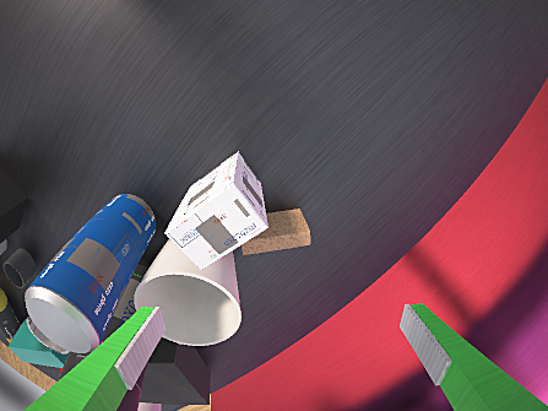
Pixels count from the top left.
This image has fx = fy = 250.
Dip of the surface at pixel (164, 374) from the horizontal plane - 0°
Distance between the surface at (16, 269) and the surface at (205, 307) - 0.249 m
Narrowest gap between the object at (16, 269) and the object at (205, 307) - 0.202 m
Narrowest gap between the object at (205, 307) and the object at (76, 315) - 0.008 m
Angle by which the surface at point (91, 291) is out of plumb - 0°
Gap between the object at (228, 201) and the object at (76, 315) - 0.043 m
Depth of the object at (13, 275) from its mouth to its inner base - 0.024 m
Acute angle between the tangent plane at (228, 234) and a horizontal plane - 0°
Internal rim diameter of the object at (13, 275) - 0.036 m
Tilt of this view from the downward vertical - 24°
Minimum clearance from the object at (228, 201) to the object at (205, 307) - 0.007 m
